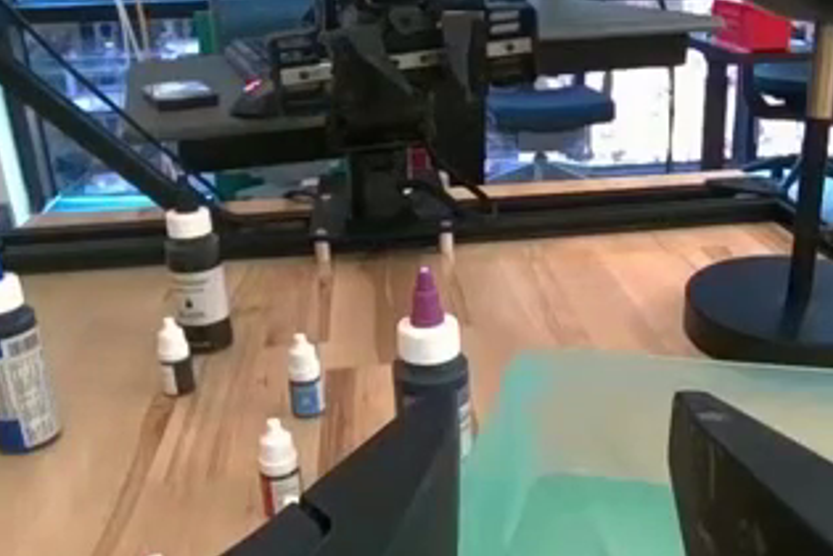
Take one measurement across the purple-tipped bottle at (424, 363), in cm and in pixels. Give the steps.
Real span ≈ 3.0 cm
Edges: (394, 367), (463, 358)
Span in the image = √((463 − 394)² + (367 − 358)²) = 70 px
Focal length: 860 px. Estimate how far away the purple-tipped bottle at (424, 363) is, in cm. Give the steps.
Depth = focal length × real span ÷ span in the image = 860 × 3.0 ÷ 70 = 36.9 cm
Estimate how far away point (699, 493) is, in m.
0.09
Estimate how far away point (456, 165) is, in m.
1.08
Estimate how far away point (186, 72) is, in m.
1.22
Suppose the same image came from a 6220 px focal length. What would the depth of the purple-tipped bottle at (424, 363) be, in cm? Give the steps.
Depth = focal length × real span ÷ span in the image = 6220 × 3.0 ÷ 70 = 266.6 cm
